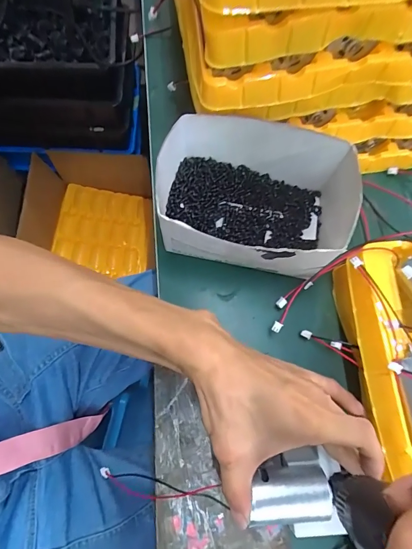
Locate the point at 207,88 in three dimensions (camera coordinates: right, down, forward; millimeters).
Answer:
(1, -136, 248)

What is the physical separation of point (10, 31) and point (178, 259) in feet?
2.117

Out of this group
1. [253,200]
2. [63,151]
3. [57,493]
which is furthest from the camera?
[63,151]

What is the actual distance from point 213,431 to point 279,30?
10.11 inches

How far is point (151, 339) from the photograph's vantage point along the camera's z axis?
0.231m

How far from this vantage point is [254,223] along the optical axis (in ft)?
1.041

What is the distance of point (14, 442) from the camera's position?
349mm

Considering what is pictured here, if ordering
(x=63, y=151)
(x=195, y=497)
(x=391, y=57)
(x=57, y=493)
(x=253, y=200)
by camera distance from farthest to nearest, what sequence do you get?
(x=63, y=151), (x=57, y=493), (x=253, y=200), (x=195, y=497), (x=391, y=57)

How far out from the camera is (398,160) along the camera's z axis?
0.339m

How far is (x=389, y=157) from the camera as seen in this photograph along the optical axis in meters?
0.335

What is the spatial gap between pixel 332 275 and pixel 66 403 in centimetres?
33.3

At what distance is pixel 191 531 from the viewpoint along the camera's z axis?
0.252m

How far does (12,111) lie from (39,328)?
2.274 ft

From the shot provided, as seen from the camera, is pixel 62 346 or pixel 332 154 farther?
pixel 62 346

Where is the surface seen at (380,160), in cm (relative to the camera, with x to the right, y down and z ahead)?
(17.3, -11.3, 33.8)

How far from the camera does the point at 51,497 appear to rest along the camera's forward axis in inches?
14.75

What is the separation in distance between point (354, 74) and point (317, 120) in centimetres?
6.2

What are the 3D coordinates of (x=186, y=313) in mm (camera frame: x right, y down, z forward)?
(-14, 28, 250)

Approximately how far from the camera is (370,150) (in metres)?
0.342

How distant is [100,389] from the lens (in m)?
0.448

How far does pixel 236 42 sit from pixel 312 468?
0.296 meters

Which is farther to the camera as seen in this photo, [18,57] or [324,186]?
[18,57]

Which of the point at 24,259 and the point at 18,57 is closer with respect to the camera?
the point at 24,259
